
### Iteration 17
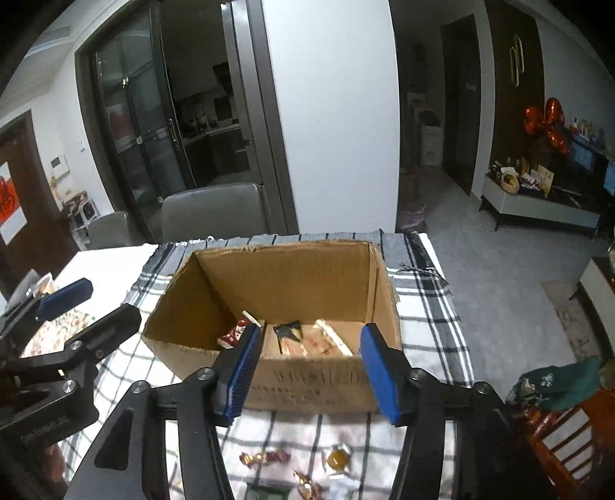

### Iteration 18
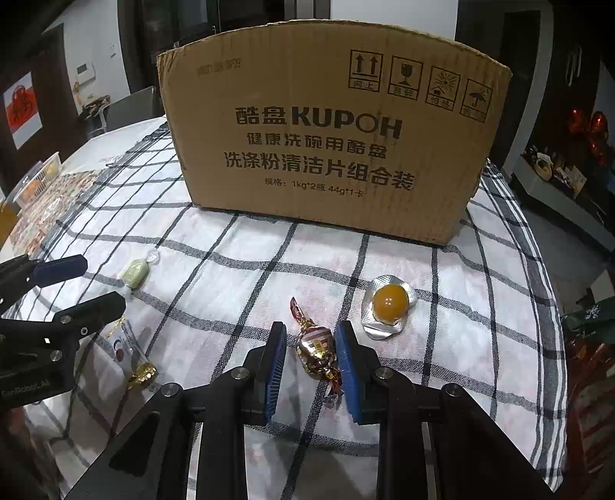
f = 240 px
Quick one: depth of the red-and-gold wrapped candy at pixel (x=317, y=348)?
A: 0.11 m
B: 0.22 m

A

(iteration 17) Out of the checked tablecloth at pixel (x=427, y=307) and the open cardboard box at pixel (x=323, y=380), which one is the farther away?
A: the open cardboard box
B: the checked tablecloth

B

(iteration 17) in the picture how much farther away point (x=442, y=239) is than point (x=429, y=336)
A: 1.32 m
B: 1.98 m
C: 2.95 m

A

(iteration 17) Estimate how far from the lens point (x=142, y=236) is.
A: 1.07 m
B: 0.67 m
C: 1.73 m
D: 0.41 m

C

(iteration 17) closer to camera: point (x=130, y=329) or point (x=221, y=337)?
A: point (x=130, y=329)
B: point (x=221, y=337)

A

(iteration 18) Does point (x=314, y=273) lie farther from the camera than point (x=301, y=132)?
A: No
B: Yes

B

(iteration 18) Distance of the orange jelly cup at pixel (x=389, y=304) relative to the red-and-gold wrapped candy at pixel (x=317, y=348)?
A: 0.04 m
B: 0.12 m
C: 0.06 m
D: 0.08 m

C

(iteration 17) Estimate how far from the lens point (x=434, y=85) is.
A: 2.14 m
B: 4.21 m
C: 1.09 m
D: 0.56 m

A

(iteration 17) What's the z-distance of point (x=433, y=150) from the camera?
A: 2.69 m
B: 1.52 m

A

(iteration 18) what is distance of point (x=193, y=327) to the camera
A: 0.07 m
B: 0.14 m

B

